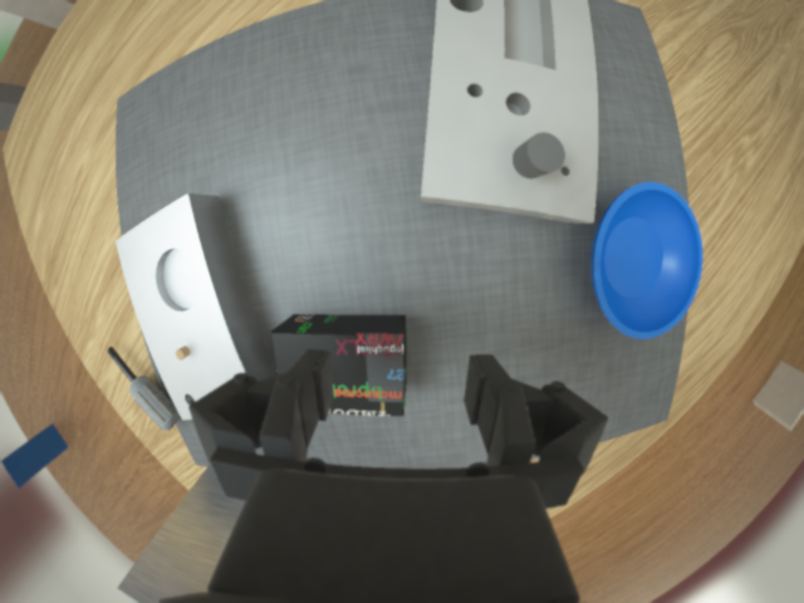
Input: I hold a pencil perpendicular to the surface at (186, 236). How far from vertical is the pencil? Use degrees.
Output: around 0 deg
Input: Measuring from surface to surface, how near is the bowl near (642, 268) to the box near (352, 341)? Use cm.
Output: around 10.4 cm
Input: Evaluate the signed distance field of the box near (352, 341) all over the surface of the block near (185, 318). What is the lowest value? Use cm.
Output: around 1.5 cm
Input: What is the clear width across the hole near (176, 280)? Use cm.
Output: around 3.7 cm
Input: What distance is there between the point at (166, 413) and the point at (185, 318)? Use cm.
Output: around 10.5 cm
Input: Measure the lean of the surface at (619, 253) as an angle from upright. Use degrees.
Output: around 90 deg
